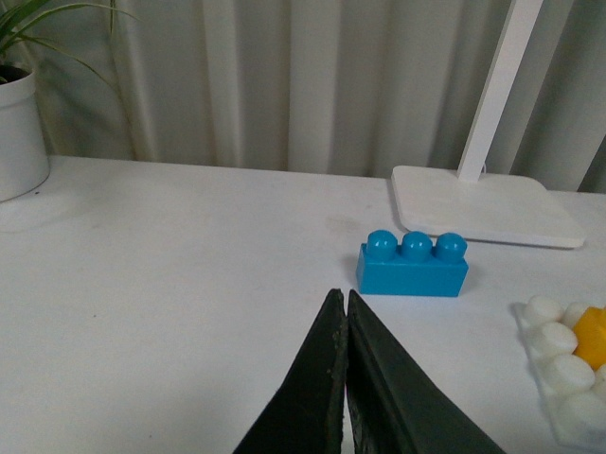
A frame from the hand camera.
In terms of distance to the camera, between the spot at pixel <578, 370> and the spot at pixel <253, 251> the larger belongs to the spot at pixel <253, 251>.
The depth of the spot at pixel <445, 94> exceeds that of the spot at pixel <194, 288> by 19.2 cm.
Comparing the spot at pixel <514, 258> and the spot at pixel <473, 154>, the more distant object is the spot at pixel <473, 154>.
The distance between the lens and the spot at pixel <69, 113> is 60.9 cm.
